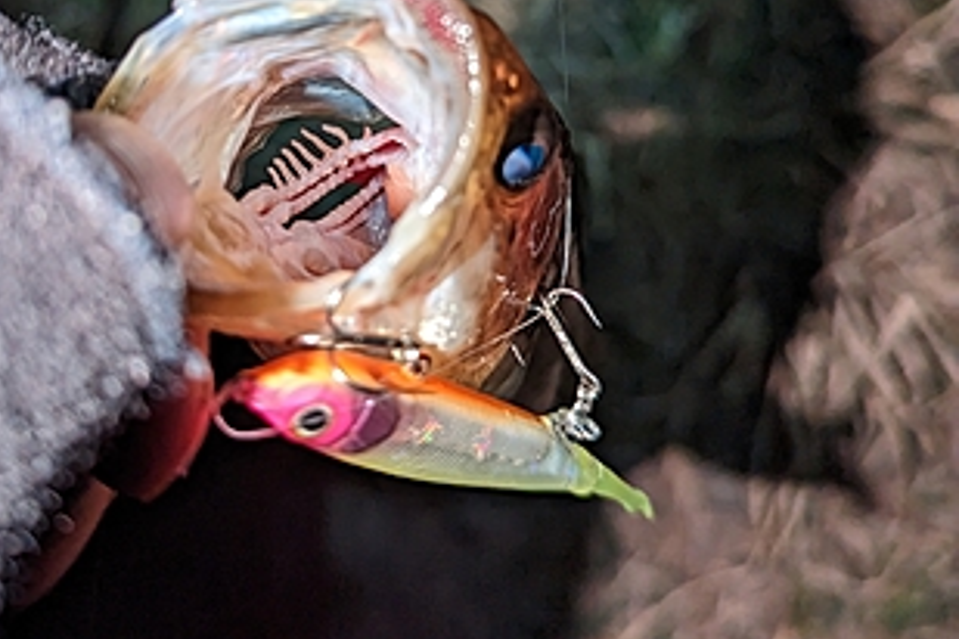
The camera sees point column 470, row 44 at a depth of thirty-five centimetres.
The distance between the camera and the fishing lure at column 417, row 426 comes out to thirty-six centimetres.
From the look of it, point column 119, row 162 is thirty-three centimetres from the camera.
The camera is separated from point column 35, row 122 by thirty-two centimetres.
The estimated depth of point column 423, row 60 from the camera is thirty-six centimetres.
